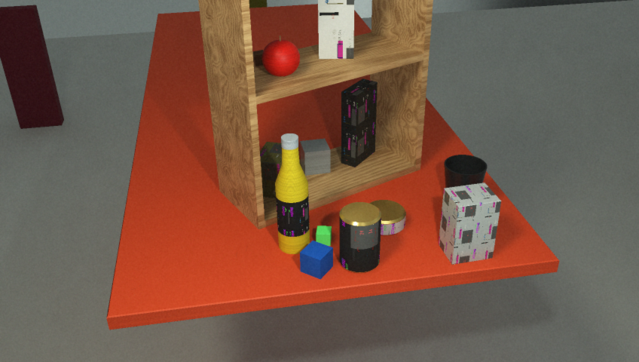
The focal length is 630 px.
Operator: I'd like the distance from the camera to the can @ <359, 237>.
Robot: About 109 centimetres.
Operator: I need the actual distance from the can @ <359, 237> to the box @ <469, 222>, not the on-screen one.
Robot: About 20 centimetres.
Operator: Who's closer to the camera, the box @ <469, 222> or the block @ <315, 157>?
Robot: The box.
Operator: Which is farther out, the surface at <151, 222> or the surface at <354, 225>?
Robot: The surface at <151, 222>.
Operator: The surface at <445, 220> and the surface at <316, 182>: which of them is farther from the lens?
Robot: The surface at <316, 182>.
